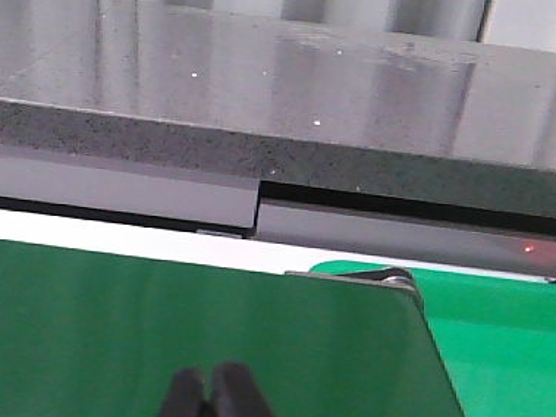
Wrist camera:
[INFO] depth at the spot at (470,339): 46.8 cm
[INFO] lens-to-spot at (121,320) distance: 32.5 cm
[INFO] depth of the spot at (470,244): 56.2 cm
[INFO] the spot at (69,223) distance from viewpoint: 53.5 cm
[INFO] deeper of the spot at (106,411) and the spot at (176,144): the spot at (176,144)
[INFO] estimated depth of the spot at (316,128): 55.1 cm
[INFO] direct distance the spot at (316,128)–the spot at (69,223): 20.1 cm
